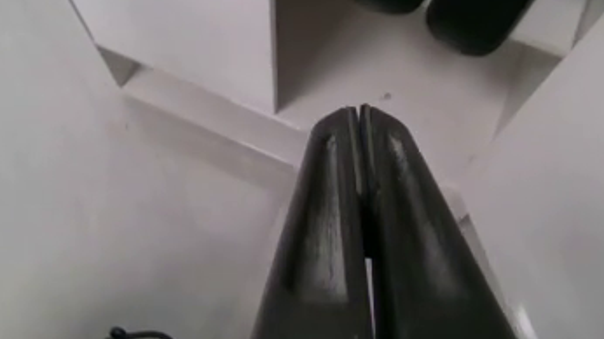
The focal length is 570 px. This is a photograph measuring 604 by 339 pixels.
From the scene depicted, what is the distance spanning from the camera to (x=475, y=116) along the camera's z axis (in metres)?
0.761

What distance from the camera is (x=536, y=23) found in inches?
19.76

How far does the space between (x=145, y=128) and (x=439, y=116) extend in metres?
0.436

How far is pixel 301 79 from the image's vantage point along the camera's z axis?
77.4 cm

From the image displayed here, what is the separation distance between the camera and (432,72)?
0.773 metres

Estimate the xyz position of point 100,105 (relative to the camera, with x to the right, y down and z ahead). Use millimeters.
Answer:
(-312, -100, 888)

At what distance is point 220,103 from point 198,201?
151mm

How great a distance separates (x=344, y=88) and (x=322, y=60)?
54 mm

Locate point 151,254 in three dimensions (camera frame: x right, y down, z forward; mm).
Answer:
(-219, 122, 837)

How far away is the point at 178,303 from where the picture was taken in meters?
0.825

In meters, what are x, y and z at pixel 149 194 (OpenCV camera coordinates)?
(-0.227, 0.036, 0.857)

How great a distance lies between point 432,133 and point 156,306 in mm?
456

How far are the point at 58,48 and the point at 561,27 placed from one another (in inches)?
30.30

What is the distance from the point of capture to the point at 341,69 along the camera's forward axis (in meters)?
0.766

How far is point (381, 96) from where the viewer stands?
754 mm

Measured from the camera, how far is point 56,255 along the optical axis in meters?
0.839

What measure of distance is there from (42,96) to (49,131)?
0.063 meters

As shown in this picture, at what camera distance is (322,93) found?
757mm
